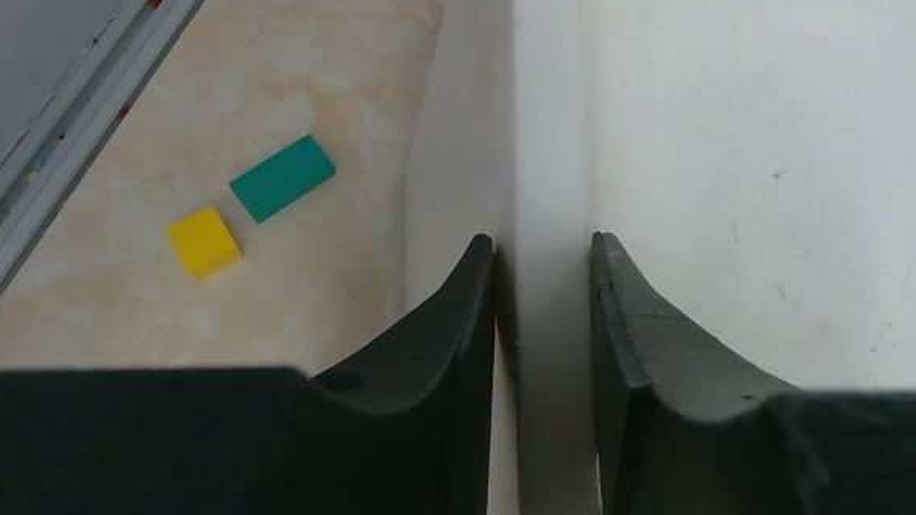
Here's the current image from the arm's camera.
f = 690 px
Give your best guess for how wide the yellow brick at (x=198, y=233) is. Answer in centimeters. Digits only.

2.6

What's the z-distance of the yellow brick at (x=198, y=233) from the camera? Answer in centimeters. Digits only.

33.7

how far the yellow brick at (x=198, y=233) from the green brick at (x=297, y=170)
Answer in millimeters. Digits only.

59

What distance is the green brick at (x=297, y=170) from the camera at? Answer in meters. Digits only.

0.373

